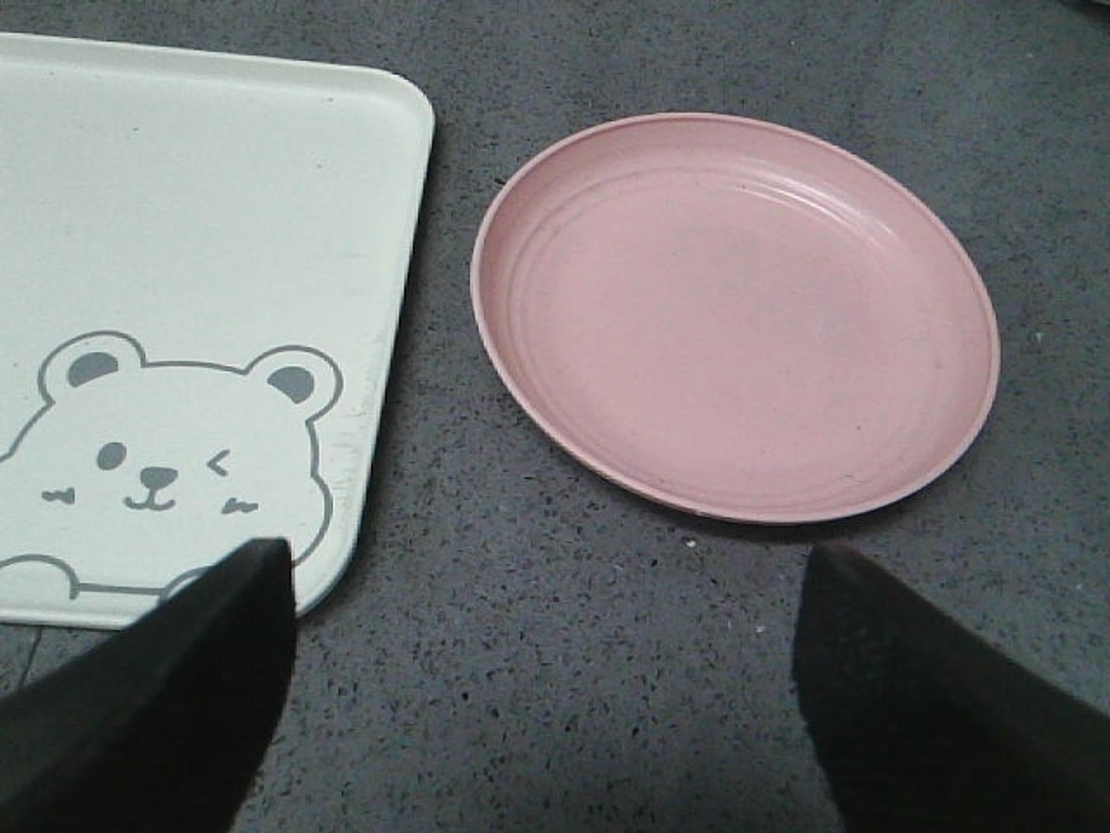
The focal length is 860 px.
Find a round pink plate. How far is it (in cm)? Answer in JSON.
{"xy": [729, 313], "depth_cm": 34.8}
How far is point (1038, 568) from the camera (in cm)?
30.1
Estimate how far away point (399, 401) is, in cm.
31.5
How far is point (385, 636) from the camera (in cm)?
26.8
